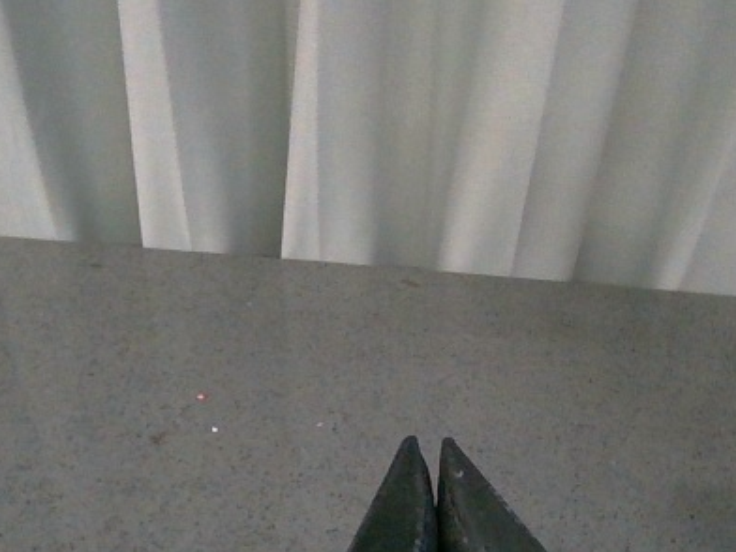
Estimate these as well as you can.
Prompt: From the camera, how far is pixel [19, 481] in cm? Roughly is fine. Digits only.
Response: 43

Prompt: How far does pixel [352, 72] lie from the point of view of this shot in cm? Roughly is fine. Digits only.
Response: 57

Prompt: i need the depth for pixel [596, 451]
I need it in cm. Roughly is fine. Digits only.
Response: 48

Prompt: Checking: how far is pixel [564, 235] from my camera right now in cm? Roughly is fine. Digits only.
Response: 65

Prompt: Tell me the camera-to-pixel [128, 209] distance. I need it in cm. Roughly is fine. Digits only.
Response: 68

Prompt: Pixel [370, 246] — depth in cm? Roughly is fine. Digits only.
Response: 67

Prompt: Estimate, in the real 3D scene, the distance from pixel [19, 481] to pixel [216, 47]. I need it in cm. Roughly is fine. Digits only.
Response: 35

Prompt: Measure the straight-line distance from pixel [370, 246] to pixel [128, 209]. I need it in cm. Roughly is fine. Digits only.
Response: 22

